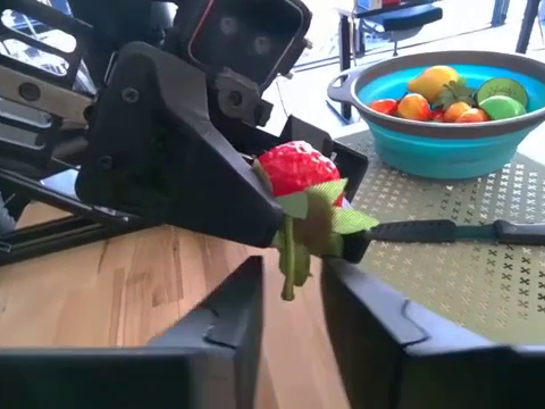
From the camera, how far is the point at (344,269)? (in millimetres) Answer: 92
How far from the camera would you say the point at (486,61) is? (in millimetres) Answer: 418
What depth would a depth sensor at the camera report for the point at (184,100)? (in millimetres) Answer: 123
